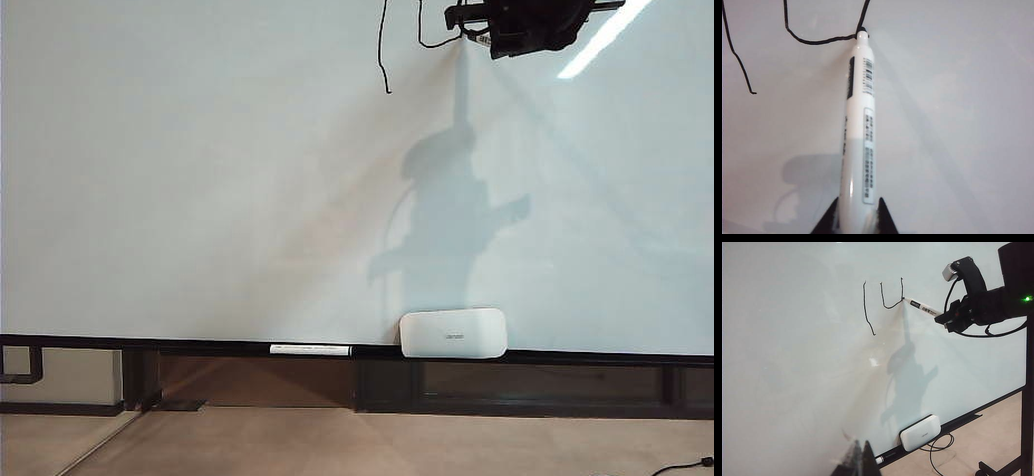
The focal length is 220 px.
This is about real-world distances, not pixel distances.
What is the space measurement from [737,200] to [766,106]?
190mm

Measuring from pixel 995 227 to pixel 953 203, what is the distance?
49 mm

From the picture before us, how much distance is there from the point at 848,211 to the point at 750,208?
297mm

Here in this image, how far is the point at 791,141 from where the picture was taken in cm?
21.8

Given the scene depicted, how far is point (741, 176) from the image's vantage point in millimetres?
273

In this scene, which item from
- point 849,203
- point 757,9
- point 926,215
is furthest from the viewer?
point 926,215

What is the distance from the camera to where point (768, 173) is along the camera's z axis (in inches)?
10.06

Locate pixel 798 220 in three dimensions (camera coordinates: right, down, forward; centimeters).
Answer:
(-10.8, 13.8, 29.5)

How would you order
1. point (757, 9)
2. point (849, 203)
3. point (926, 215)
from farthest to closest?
point (926, 215)
point (757, 9)
point (849, 203)

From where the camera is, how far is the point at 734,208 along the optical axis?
1.056ft

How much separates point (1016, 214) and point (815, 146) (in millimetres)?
195

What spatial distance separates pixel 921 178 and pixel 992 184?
0.059 meters

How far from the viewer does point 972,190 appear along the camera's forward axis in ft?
0.646

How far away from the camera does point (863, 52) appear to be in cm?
12.6

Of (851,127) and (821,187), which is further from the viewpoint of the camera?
(821,187)

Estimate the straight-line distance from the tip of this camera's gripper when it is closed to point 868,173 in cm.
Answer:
1.3

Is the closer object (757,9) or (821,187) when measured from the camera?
(757,9)

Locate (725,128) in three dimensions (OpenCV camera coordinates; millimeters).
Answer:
(-162, 13, 232)

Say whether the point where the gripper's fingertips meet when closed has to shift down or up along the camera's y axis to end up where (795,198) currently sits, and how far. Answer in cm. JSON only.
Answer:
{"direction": "down", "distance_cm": 6.3}

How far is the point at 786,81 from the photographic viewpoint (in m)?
0.182

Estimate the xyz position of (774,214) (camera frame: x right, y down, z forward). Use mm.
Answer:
(-144, 133, 301)

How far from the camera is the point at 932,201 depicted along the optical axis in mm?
217

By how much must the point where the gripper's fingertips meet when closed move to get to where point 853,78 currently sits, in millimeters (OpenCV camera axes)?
(-6, -57, 23)

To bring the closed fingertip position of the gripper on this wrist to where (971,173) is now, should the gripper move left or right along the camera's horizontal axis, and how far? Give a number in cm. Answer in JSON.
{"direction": "right", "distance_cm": 8.5}

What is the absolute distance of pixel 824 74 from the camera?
0.170m

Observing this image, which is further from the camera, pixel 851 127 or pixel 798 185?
pixel 798 185

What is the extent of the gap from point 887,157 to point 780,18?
0.449ft
